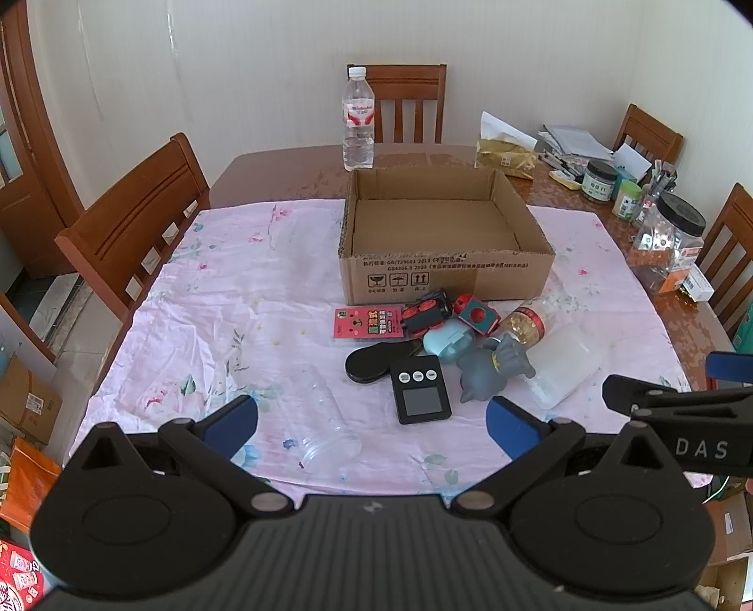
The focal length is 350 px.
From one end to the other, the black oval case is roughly 8.5 cm.
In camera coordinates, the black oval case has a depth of 35.7 cm.
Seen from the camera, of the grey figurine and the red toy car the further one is the red toy car.
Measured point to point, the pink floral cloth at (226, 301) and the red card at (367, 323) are 19.1 cm apart.
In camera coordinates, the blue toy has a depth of 36.1 cm.
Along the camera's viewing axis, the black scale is 33.4 cm out.
